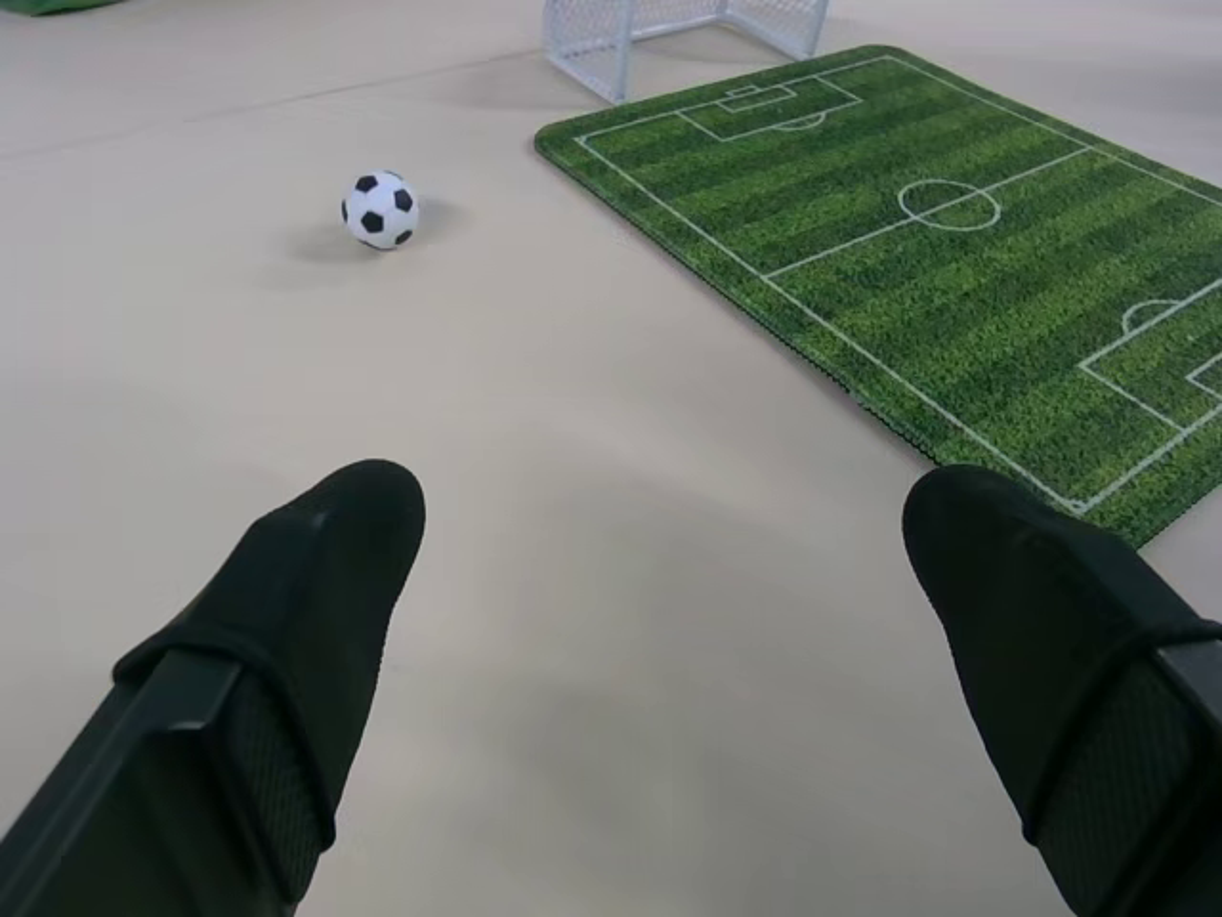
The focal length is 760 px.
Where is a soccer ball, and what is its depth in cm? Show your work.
Location: (379, 211)
Opposite edges: (361, 242), (402, 181)
Size in the image = √((402 - 361)² + (242 - 181)²) = 73 px
Physical size ≈ 2.3 cm
Depth = focal length · physical size / size in the image = 760 · 2.3 / 73 = 23.9 cm
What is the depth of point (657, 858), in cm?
11.8
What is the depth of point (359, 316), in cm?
21.4
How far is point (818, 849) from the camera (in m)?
0.119
